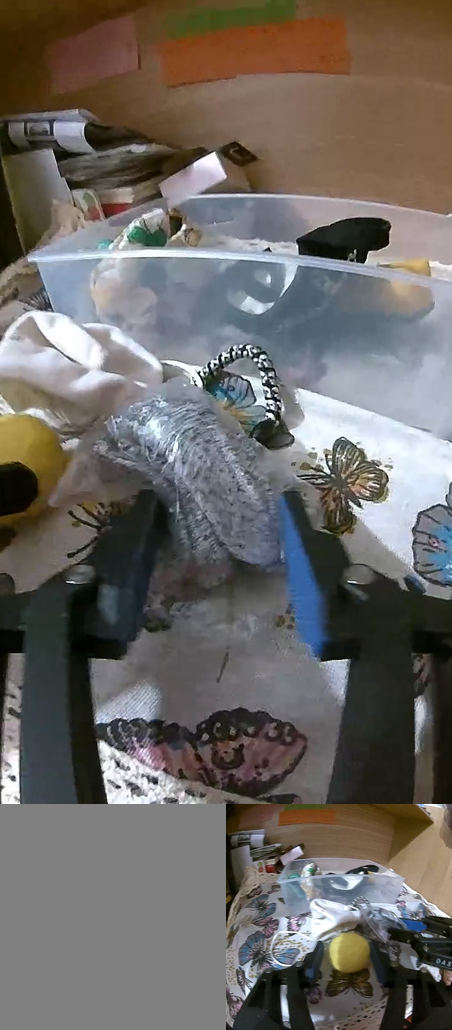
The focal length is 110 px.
- From the camera, how far is the point at (304, 944), in inches? Reply in plain English.
- The camera is separated from the point at (304, 944) by 5.6 inches.
- Depth to the point at (302, 864), please. I need it in inches. Reply in plain English.
- From where the picture was taken, the point at (302, 864) is about 10.6 inches away.
- The yellow felt ball at (349, 953): more than 1.6 inches from the lens or not?
- Yes
- Tell me how far into the scene the white sock at (333, 917) sits, measured from the camera. I need it in inches. Reply in plain English.
- The white sock at (333, 917) sits 4.8 inches from the camera.
- Which has the lower depth value, the point at (334, 921) or the point at (375, 836)? Reply in plain English.
- Measured from the camera, the closer of the point at (334, 921) and the point at (375, 836) is the point at (334, 921).
- Compute the depth of the point at (415, 845) in camera coordinates. I need it in inches. Reply in plain English.
- Measured from the camera, the point at (415, 845) is 11.5 inches away.
